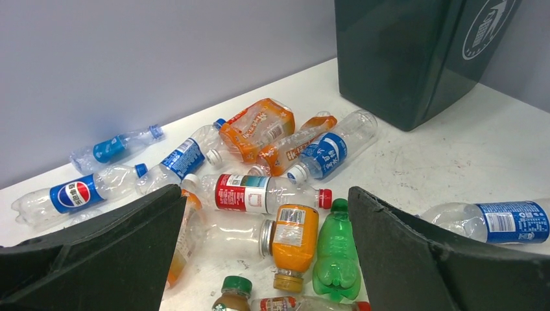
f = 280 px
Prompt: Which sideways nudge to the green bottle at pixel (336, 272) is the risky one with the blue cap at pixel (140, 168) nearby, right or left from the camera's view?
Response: left

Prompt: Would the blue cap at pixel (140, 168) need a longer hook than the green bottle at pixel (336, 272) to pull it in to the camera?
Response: yes

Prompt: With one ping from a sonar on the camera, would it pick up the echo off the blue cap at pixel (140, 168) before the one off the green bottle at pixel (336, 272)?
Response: no

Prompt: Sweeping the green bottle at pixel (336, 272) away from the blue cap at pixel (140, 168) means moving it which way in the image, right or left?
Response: right

